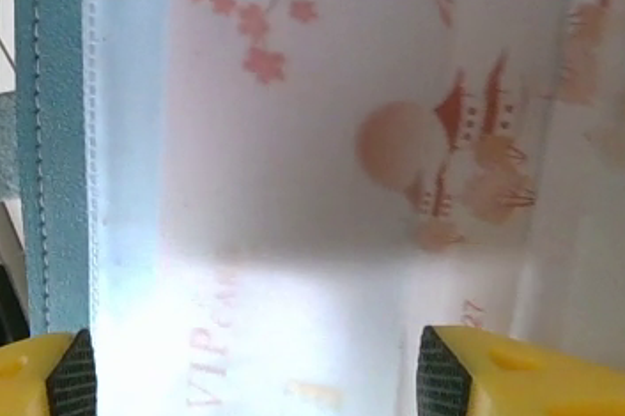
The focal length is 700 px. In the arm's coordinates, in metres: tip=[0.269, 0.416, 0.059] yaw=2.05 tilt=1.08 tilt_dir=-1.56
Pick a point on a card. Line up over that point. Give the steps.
Card: at (360, 69)
Spot straight below the gripper: (380, 332)
Error right in the image ~ 0.002 m
Error up in the image ~ 0.039 m
Image right, in the arm's axes = (cos(yaw), sin(yaw)) = (cos(2.05), sin(2.05)) = (-0.461, 0.887)
Image up, in the arm's axes = (-sin(yaw), cos(yaw)) = (-0.887, -0.461)
Move = error right * image right + error up * image up = 0.002 * (-0.461, 0.887) + 0.039 * (-0.887, -0.461) = (-0.036, -0.016) m
New position = tip + move = (0.269, 0.416) + (-0.036, -0.016) = (0.233, 0.400) m
Length of the move = sqrt((-0.036)**2 + (-0.016)**2) = 0.039 m
Lined up before the move (within 0.02 m)? 0.039 >= 0.02, so no
